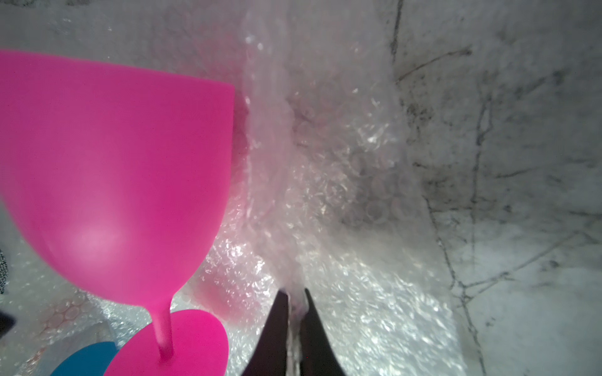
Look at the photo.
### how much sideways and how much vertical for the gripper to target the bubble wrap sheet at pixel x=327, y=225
right by 0.7 in, up by 0.7 in

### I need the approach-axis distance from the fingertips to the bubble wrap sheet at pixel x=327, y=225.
1.2 in

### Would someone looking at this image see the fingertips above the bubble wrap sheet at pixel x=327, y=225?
no

